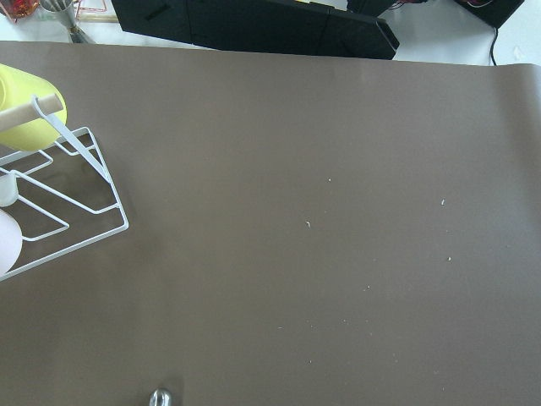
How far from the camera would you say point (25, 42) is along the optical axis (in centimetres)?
49.4

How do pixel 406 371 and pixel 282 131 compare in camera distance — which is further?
pixel 282 131

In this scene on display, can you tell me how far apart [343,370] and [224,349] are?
5.27 inches

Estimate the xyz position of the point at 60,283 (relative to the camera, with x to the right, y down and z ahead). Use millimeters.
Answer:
(-230, 86, 429)

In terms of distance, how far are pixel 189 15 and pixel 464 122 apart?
0.40 m

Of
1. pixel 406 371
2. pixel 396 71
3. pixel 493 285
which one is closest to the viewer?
pixel 406 371

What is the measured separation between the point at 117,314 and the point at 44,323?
75mm

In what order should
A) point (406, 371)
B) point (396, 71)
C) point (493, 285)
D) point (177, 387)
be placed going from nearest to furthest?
point (177, 387) → point (406, 371) → point (493, 285) → point (396, 71)

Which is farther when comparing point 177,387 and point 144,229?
point 144,229

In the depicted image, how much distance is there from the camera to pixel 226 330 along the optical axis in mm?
434

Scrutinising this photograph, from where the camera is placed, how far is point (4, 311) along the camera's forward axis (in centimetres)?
41.6

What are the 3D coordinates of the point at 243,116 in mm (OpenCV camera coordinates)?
(-35, -113, 502)

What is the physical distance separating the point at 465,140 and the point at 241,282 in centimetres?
35.0

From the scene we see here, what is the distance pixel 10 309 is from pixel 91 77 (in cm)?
28.8

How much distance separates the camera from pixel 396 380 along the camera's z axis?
1.440 feet

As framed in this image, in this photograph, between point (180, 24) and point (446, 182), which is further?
point (180, 24)

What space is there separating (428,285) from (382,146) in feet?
0.60

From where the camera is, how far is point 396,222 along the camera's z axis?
0.49 meters

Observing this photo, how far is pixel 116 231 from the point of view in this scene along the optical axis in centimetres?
44.5

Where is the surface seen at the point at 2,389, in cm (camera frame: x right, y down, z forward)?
(-27.3, 18.8, 39.7)

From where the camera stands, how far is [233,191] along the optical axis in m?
0.48

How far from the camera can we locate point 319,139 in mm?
505

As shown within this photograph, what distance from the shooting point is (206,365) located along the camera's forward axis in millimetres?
423
